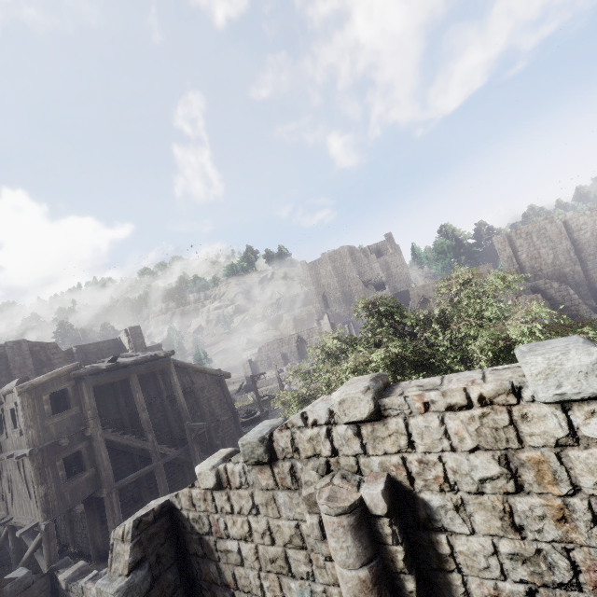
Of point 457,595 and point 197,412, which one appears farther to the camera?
point 197,412

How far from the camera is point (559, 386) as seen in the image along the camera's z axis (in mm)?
2889

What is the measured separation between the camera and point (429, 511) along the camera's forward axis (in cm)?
369

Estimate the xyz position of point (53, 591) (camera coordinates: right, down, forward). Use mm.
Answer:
(-9049, 10842, 11031)

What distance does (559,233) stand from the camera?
32.6m

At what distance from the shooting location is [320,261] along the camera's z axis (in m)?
64.8

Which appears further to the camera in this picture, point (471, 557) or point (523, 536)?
point (471, 557)

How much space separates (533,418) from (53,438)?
16941 mm

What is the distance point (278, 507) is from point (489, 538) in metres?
3.06

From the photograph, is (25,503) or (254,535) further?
(25,503)

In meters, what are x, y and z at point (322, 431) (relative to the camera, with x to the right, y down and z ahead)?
(0.35, 1.97, 4.43)

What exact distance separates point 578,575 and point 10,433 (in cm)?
1889

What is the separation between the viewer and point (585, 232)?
31703mm

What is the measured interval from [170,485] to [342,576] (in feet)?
58.4

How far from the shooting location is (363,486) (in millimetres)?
3824

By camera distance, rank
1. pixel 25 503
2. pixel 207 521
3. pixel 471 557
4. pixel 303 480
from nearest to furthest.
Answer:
1. pixel 471 557
2. pixel 303 480
3. pixel 207 521
4. pixel 25 503

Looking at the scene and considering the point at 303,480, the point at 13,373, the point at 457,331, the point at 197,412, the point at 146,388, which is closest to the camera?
the point at 303,480

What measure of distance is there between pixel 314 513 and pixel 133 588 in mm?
4279

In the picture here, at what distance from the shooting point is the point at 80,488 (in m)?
13.0

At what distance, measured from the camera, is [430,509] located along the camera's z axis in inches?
145

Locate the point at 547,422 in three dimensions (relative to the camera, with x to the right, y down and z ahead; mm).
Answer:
(2511, 1249, 3016)

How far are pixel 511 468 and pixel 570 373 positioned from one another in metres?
1.21

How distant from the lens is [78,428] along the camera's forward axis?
1359 centimetres
